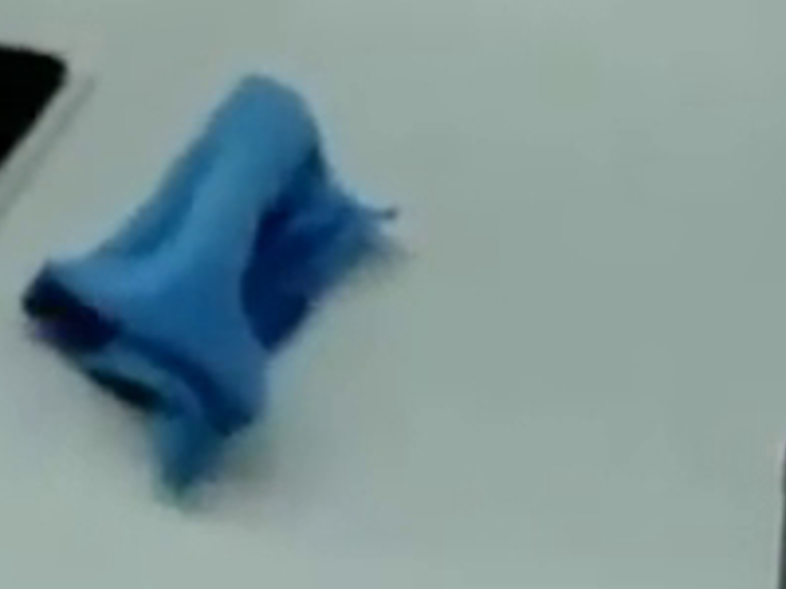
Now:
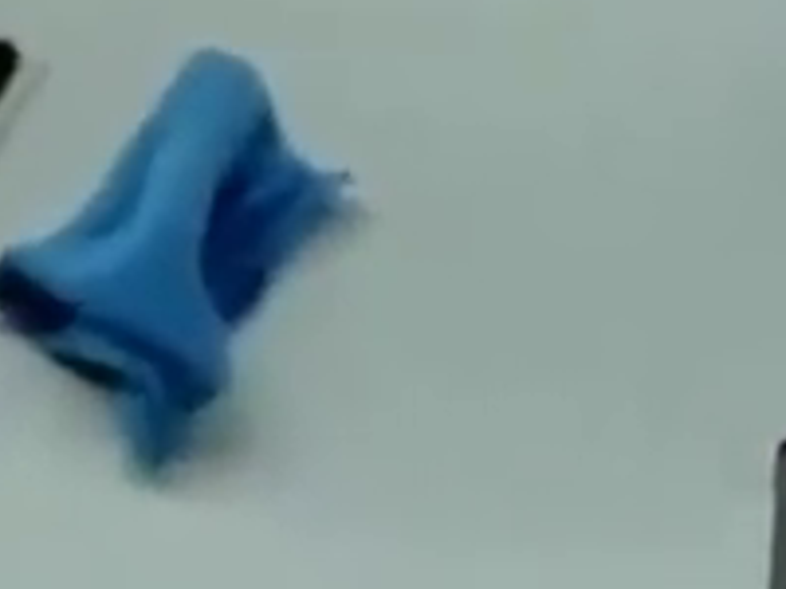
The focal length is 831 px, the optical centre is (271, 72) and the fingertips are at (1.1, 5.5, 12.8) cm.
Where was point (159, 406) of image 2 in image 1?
[196, 427]
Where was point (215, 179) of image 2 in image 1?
[261, 206]
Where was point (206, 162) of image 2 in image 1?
[252, 189]
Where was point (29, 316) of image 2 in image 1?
[67, 330]
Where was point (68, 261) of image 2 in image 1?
[110, 278]
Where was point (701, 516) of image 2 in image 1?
[710, 553]
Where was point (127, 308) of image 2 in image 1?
[168, 328]
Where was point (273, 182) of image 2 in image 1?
[317, 213]
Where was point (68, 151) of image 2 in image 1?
[113, 167]
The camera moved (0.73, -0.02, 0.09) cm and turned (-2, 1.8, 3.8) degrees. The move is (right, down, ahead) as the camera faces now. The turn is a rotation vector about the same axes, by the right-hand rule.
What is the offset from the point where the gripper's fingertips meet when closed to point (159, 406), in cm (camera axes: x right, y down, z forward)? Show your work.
Same point in image 1: (196, 427)
Lens distortion: too large to triangulate
Depth by eye ≈ 16.2 cm
Right of the camera ≈ -2.3 cm
Down from the camera ≈ 7.0 cm
From the fingertips = (right, down, depth) − fingertips = (-2.3, 7.0, 16.2) − (1.1, 5.5, 12.8) = (-3.4, 1.5, 3.4) cm
Between the fingers? no
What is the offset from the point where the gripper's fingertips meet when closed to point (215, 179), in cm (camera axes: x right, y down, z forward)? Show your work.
Same point in image 1: (261, 206)
Lens distortion: small
Without the rotation = (261, 206) rotated by (2, -1.8, -3.8) degrees = (243, 178)
Disparity in x = 243 − 215 = 28 px
Pixels from centre = 243 − 271 = -28 px
Depth = (focal length × move right − pixels from centre × move ahead) ÷ disparity = (831 × 0.73 − (-28) × 0.09) ÷ 28 = (606.63 − (-2.52)) ÷ 28 = 609.15 ÷ 28 = 21.8 cm
Right of the camera = (x − centre x) × depth ÷ focal length = (215 − 271) × 21.8 ÷ 831 = -1.5 cm
Down from the camera = (y − centre y) × depth ÷ focal length = (179 − 72) × 21.8 ÷ 831 = 2.8 cm
From the fingertips = (right, down, depth) − fingertips = (-1.5, 2.8, 21.8) − (1.1, 5.5, 12.8) = (-2.6, -2.7, 9.0) cm
Between the fingers? no
